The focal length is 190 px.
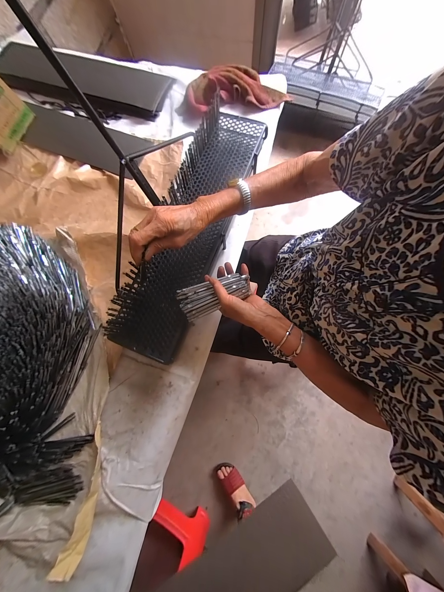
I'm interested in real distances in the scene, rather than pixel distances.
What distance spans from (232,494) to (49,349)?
0.97 metres

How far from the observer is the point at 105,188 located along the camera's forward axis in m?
0.58

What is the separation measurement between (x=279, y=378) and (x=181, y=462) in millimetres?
614

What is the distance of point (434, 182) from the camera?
0.17 m

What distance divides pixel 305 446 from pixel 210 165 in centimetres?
124.9

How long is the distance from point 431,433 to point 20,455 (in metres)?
0.69

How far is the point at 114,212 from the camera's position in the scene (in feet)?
1.84

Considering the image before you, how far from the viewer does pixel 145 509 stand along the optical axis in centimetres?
41.1

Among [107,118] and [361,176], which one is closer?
[361,176]

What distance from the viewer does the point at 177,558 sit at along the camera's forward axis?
809 mm

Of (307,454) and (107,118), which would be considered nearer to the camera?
(107,118)

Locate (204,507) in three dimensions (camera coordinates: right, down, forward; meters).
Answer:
(-0.081, 0.998, 0.913)

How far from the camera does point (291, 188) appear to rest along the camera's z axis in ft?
1.19

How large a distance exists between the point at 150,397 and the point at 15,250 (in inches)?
20.56

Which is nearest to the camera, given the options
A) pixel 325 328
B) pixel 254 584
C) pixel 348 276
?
pixel 348 276

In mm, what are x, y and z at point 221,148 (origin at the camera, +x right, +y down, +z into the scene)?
(-1, -370, 481)

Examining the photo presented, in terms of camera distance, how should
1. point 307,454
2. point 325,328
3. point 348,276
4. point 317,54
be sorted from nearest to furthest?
point 348,276, point 325,328, point 307,454, point 317,54

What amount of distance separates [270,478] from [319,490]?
231 millimetres

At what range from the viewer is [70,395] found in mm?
469

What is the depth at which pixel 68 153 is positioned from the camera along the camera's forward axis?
726 mm

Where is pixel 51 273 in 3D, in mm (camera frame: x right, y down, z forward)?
(-452, -59, 514)

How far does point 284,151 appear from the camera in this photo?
1.26 m

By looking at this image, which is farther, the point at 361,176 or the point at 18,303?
the point at 18,303
